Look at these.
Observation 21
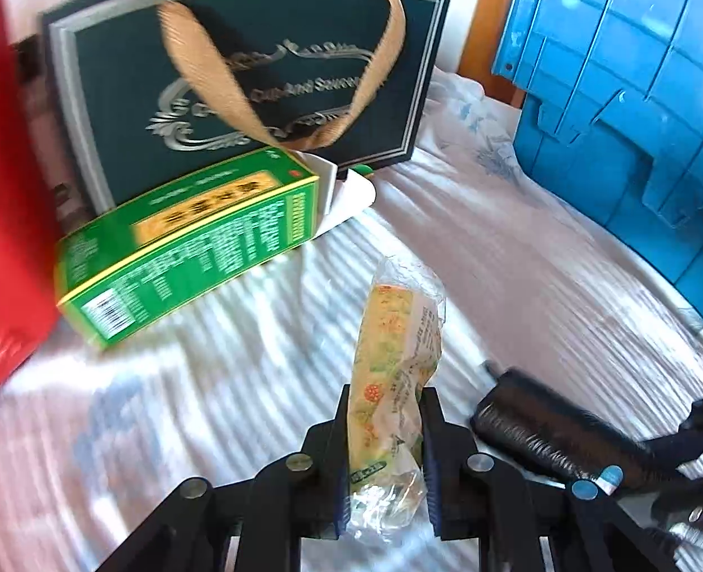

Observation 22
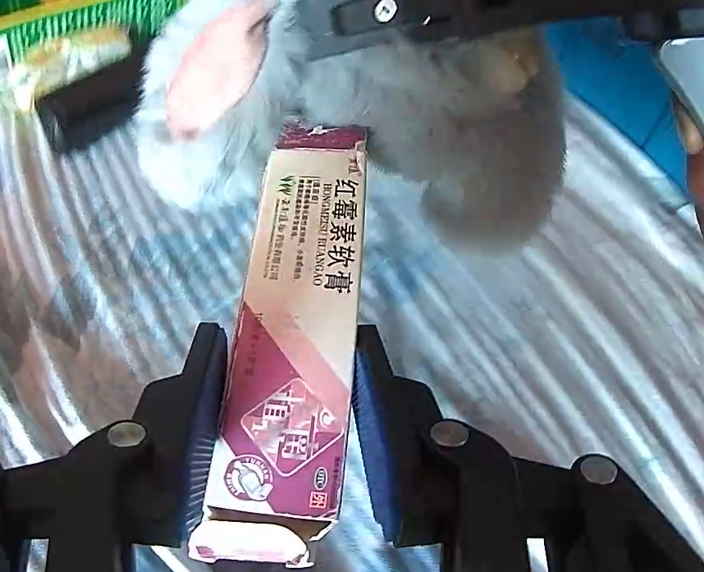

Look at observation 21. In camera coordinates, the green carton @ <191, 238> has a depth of 15.8 centimetres.
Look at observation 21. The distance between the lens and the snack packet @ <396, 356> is 10.4 centimetres.
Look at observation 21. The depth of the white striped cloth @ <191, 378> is 16.0 centimetres.
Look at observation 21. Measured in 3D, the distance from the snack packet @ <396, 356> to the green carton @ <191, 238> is 11.7 centimetres.
